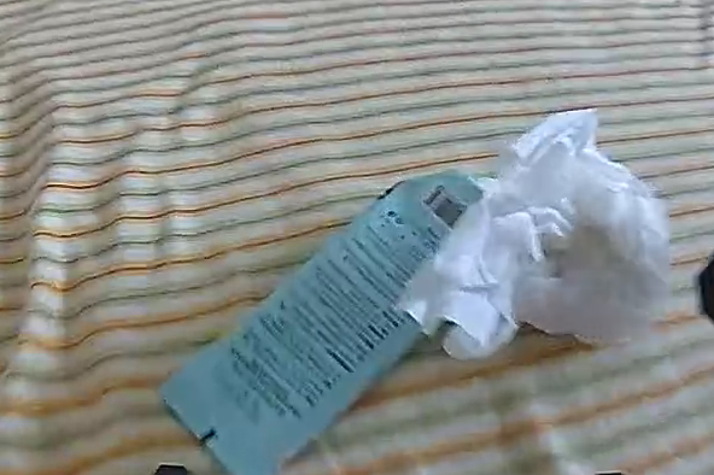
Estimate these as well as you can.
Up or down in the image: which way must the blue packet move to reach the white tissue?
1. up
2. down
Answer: 1
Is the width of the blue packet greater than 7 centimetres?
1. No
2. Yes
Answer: 1
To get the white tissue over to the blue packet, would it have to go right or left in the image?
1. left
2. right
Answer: 1
